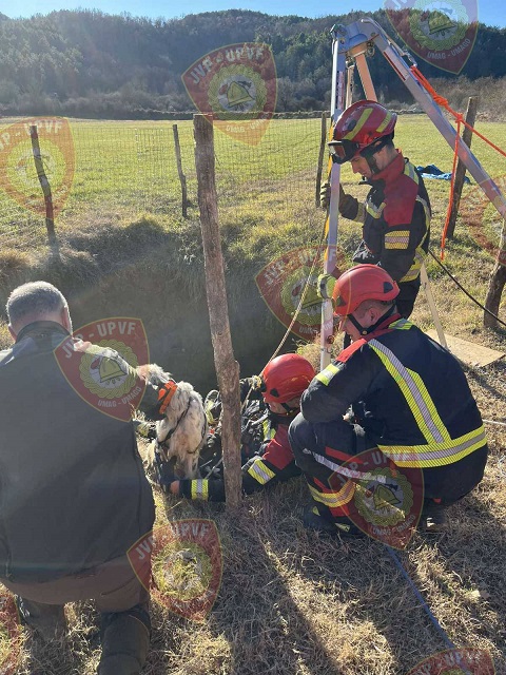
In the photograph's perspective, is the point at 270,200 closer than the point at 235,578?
No

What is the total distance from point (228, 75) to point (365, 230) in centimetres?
1230

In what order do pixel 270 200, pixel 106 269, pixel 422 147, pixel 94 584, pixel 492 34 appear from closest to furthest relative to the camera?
pixel 94 584 → pixel 106 269 → pixel 270 200 → pixel 422 147 → pixel 492 34

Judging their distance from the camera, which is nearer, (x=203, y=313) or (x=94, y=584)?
(x=94, y=584)

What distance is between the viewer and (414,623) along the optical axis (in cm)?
255

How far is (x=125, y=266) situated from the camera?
842cm

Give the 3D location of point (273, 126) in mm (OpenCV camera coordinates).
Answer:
(881, -9058, 20312)

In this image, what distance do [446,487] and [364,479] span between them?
18.4 inches

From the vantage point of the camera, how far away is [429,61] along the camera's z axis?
206 inches

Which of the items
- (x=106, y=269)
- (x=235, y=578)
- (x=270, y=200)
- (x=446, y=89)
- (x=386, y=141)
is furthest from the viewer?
(x=446, y=89)

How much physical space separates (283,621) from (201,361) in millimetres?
6454

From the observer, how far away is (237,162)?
1386 centimetres

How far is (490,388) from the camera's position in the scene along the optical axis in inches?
176

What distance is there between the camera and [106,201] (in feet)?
35.1

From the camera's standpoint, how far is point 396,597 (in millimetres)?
2666

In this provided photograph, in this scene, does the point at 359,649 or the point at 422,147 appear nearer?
the point at 359,649

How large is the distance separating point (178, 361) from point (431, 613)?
267 inches

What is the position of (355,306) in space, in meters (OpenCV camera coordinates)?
(0.56, -0.17, 2.60)

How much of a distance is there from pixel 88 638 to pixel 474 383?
380 centimetres

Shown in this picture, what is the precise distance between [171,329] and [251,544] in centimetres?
611

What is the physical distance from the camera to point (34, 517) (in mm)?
2211

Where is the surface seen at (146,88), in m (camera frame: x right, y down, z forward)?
(-12.34, -28.75, 54.66)

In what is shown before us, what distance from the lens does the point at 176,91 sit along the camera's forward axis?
54062 mm
